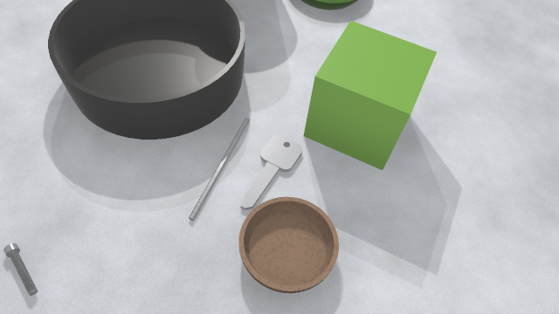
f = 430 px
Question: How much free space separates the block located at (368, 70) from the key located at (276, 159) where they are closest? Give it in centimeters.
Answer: 1 centimetre

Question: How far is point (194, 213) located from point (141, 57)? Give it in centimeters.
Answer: 13 centimetres

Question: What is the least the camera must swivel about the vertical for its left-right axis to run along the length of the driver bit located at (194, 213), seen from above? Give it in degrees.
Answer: 69 degrees

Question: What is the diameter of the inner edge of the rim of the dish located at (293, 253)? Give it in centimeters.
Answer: 5 centimetres

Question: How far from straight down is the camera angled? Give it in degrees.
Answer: 34 degrees

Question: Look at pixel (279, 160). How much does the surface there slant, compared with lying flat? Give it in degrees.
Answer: 1 degree

